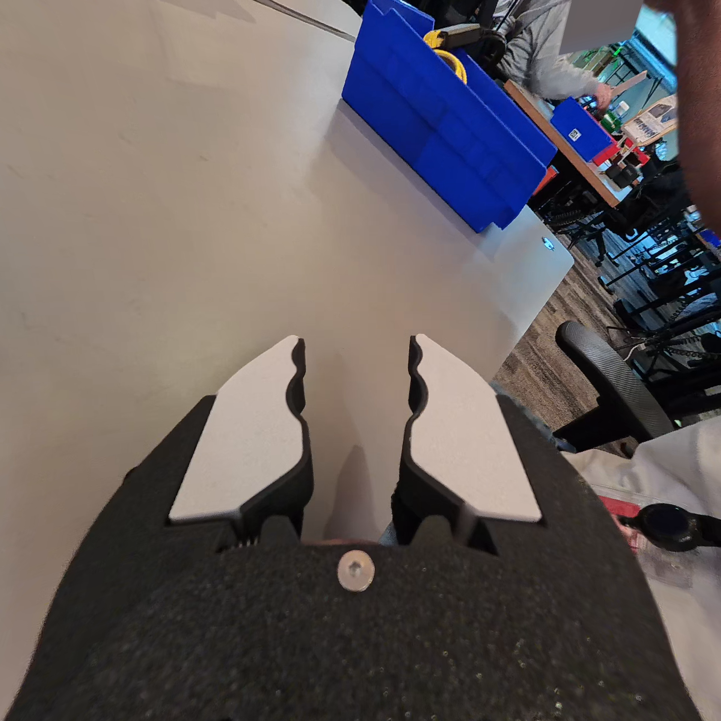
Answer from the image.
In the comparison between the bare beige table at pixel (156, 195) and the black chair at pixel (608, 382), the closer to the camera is the bare beige table.
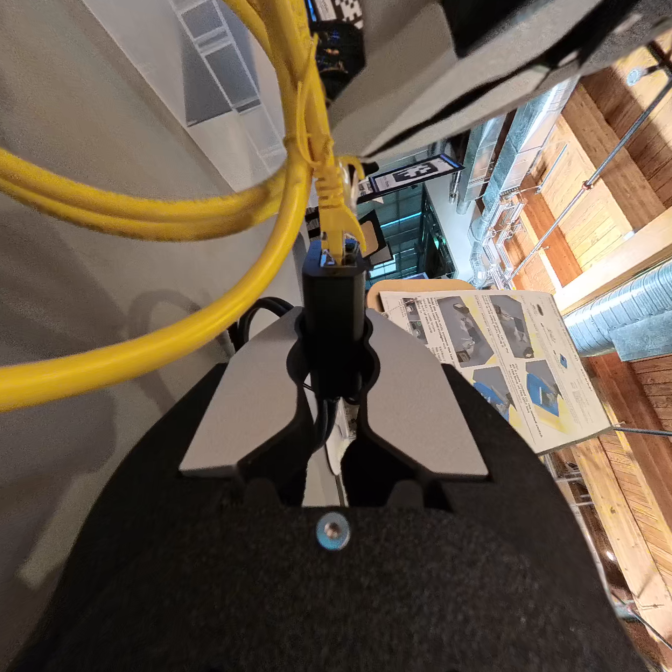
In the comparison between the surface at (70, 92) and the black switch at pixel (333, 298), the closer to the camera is the black switch at pixel (333, 298).
